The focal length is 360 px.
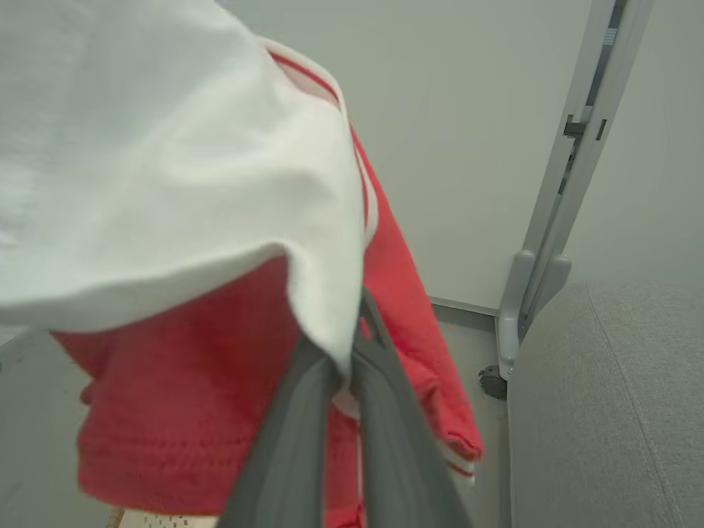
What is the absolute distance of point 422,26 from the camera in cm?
63.3

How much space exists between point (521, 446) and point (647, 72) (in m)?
0.602

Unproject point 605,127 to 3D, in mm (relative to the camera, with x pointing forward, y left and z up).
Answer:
(630, -432, 233)

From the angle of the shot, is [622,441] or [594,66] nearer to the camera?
[622,441]

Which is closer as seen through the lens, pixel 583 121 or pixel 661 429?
pixel 661 429

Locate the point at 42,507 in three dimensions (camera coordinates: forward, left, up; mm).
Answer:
(492, 466, -368)

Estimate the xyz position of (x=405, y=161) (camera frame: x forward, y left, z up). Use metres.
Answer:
(0.749, -0.108, 0.211)

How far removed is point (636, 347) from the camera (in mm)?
364

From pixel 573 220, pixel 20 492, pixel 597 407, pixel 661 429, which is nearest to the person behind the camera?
pixel 661 429

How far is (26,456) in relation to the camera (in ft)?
1.827

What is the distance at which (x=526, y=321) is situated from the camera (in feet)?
2.646

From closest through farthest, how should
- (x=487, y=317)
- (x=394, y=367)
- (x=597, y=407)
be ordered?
(x=394, y=367), (x=597, y=407), (x=487, y=317)

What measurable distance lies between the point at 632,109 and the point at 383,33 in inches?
17.37

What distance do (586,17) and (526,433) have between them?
2.050 feet

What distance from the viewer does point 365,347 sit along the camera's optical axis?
8.1 cm

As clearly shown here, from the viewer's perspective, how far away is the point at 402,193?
0.782 metres

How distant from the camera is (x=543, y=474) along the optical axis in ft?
1.210

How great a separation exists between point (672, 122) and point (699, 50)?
0.106 m

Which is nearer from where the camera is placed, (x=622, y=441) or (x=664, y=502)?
(x=664, y=502)

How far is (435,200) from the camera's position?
769 mm

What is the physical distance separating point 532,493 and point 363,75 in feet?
2.300

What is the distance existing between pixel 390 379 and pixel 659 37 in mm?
763

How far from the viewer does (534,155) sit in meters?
0.679
